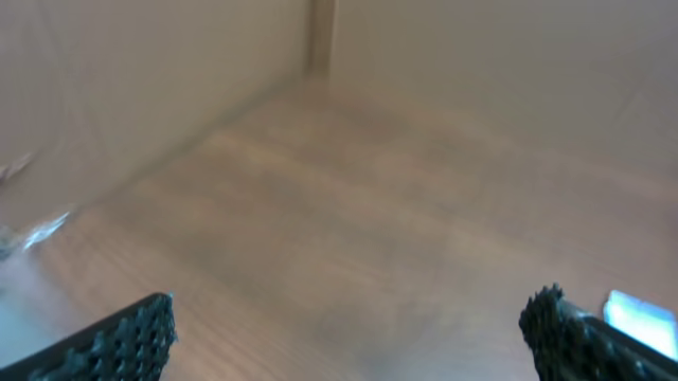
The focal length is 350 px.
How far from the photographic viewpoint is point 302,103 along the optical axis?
0.841 metres

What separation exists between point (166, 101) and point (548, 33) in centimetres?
73.6

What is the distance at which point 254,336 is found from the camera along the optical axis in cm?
40.7

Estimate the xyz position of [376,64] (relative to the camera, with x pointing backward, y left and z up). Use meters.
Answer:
(-0.880, -0.094, 0.326)

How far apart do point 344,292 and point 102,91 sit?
17.76 inches

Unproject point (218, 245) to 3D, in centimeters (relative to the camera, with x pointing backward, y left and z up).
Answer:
(-50.4, 17.8, -7.9)

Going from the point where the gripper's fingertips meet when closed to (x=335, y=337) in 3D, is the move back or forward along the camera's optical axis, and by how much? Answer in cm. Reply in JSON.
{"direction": "forward", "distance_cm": 31.7}

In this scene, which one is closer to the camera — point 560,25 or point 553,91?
point 560,25

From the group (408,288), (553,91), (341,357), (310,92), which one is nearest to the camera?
(341,357)

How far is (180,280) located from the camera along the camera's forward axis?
0.456 meters

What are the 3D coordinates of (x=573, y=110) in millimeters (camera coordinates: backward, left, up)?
(-721, -494, 170)

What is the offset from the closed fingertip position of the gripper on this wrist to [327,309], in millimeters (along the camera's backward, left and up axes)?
(-343, 15, -117)

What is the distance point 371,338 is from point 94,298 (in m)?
0.350

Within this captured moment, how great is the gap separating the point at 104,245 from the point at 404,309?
0.431 meters

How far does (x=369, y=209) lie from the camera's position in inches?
22.83

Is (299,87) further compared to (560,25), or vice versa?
(299,87)

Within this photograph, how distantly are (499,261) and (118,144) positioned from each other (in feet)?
2.039

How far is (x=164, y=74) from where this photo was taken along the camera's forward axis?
1.891 ft

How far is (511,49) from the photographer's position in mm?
719

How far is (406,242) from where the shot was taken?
52.9cm

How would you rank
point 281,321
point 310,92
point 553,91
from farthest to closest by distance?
point 310,92
point 553,91
point 281,321

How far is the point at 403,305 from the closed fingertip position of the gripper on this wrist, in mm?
381

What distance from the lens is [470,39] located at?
74.6cm

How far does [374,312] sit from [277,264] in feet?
0.492

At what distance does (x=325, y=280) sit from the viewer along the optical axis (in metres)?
0.469

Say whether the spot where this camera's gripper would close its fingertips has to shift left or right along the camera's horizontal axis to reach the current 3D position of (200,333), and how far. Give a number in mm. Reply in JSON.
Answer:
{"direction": "left", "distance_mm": 164}

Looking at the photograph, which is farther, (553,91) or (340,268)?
(553,91)
